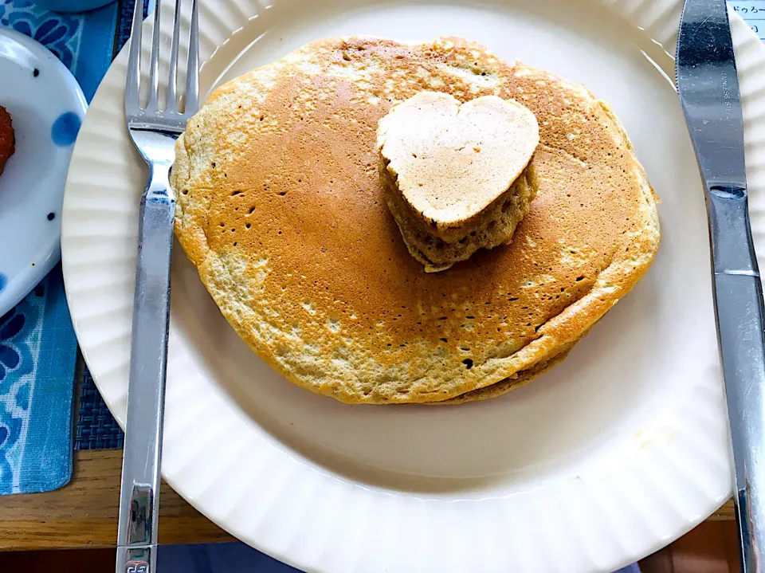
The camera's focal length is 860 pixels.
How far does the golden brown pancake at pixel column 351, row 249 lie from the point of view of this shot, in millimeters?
That's 301 millimeters.

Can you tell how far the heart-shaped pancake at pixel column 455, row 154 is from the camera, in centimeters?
About 28.5 centimeters.

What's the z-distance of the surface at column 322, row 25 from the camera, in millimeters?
I'd say 349 millimeters.

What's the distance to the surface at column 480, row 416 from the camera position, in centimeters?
It's about 31.2 centimeters away.

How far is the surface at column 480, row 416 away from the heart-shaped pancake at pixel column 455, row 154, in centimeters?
Approximately 9.6 centimeters.

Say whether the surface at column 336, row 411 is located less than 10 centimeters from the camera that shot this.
No.

